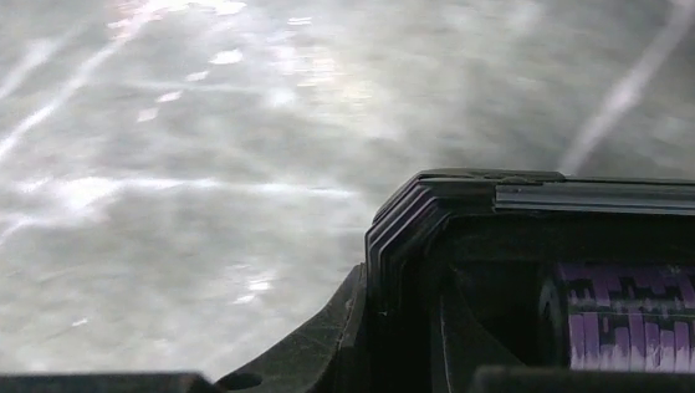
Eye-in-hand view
**Find the real distance, not the image one, between pixel column 241, row 127 and pixel column 363, row 105.**
0.037 meters

**Say the depth of pixel column 241, row 127.**
0.167 meters

**what is distance of pixel column 245, row 316 to the camera**
0.174 meters

**In this picture, how far from the camera is pixel column 530, row 197?**
0.112 meters

**whats closer to the camera pixel column 497, row 92 or pixel column 603, row 238**
pixel column 603, row 238

**Camera distance of pixel column 363, row 105?**
0.160 meters

